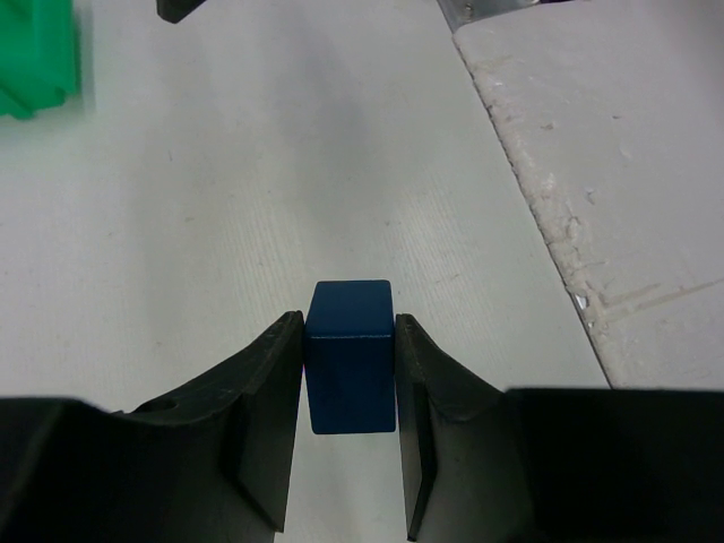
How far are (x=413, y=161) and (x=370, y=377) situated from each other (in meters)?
0.26

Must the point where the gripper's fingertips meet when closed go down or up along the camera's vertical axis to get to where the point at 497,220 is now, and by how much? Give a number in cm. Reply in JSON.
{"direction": "up", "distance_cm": 6.8}

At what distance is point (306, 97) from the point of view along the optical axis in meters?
0.39

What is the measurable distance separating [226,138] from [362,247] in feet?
0.51

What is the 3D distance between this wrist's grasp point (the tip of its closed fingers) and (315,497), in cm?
19.6

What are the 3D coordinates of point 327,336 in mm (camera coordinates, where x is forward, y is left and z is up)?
(140, 13, -20)

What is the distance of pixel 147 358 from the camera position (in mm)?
326

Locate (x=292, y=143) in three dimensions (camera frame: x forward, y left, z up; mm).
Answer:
(376, 66, 113)

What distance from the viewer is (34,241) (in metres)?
0.35

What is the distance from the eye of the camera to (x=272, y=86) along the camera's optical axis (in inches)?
15.47

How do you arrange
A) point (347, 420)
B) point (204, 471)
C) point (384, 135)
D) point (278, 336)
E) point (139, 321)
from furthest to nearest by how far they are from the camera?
1. point (384, 135)
2. point (139, 321)
3. point (347, 420)
4. point (278, 336)
5. point (204, 471)

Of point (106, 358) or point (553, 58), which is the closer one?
point (106, 358)

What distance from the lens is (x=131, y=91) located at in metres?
0.40

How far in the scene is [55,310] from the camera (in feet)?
1.11

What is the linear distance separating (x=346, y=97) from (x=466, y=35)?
0.417 ft

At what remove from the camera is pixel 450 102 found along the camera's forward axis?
38.4cm

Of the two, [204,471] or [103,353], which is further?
[103,353]

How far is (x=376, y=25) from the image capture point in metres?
0.41

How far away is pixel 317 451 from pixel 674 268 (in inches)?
11.78

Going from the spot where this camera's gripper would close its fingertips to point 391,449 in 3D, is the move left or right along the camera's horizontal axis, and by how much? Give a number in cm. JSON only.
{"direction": "right", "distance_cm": 2.4}

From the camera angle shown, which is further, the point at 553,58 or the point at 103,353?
the point at 553,58

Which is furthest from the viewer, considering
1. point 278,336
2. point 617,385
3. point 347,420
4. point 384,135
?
point 384,135

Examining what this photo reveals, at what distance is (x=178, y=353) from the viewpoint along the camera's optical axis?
1.071 feet

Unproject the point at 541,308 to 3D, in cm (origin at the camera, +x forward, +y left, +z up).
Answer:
(33.0, -12.9, -2.5)

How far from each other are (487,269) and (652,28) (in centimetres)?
28.6

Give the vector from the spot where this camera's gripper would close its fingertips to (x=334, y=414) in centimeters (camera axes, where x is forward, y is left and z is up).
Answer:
(0.6, 0.4, -2.4)

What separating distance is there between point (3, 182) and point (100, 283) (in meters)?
0.13
